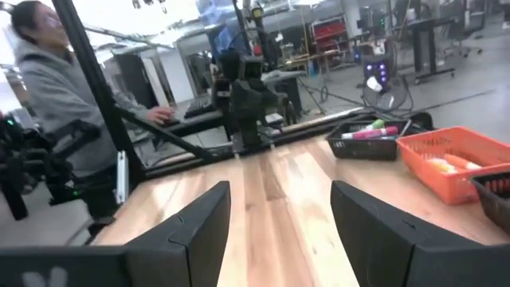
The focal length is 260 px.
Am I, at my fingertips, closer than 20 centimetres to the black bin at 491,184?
No.
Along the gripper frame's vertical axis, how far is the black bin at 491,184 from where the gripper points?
Down: 10.4 centimetres.
